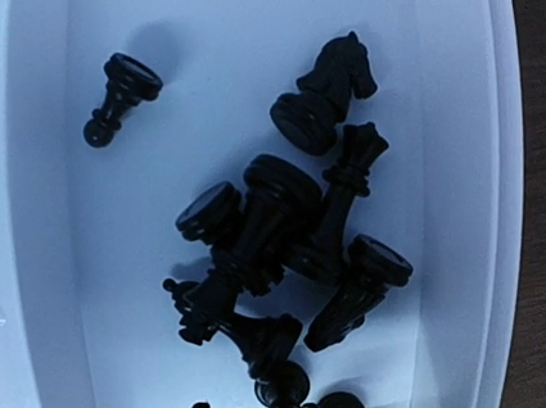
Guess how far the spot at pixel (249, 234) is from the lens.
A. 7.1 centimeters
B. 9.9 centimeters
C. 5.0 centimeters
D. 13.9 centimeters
B.
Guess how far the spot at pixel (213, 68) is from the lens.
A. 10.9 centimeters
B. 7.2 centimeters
A.
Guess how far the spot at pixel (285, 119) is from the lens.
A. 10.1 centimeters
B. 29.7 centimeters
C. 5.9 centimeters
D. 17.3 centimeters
A.
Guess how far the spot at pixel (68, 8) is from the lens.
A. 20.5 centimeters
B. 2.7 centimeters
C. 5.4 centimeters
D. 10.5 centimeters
D.
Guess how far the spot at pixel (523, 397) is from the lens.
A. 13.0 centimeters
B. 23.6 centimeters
A.
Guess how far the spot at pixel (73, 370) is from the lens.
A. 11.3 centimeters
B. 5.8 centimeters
A.
